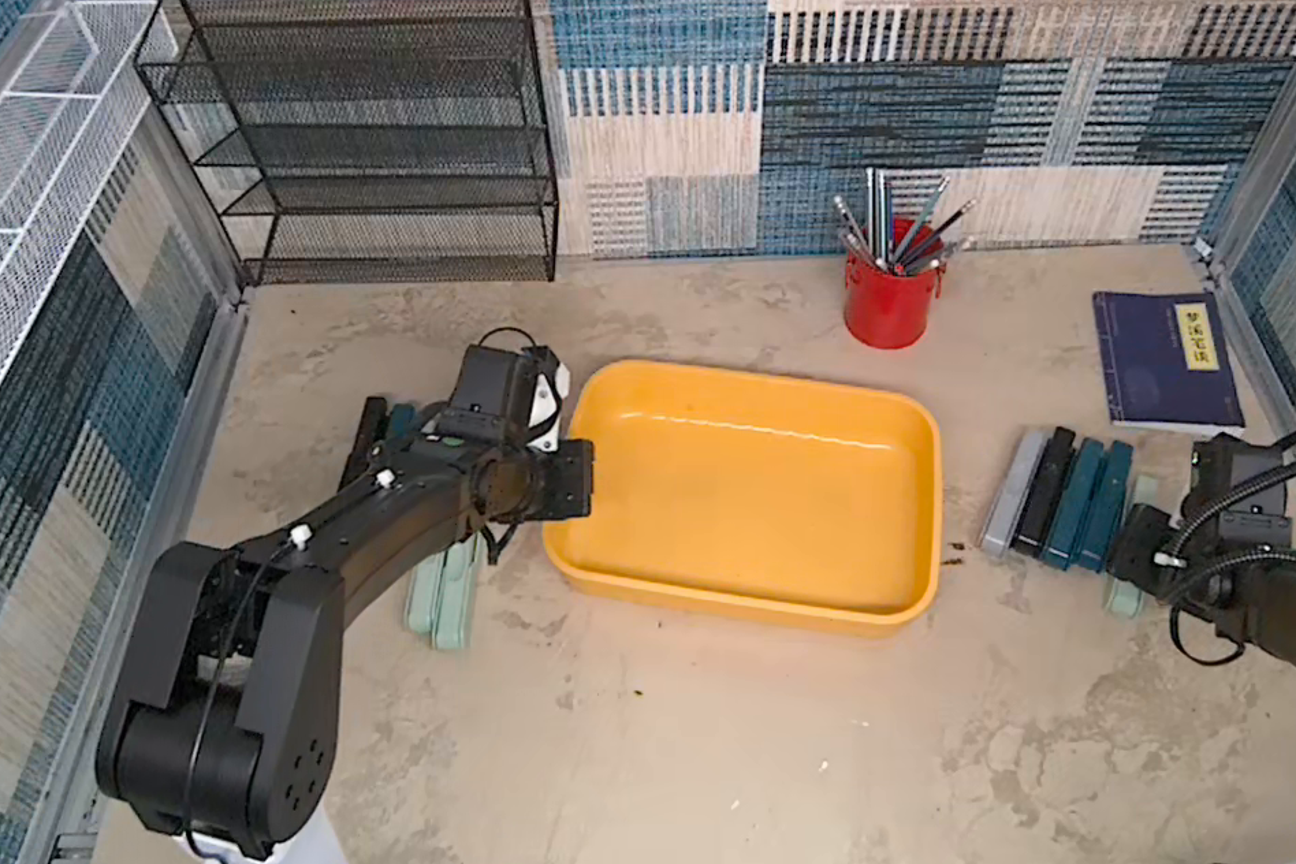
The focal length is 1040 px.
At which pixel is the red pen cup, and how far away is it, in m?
(885, 308), 1.115 m
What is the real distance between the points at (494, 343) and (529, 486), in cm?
38.4
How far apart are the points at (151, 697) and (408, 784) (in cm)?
42.3
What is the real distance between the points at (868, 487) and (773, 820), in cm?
33.1
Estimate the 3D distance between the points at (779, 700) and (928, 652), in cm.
14.7
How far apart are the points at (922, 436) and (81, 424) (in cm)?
79.4
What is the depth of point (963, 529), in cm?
100.2
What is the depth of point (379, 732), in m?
0.886
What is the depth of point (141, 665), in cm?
49.1
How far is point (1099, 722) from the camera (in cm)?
88.6
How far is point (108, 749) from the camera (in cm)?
48.3
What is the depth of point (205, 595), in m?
0.496
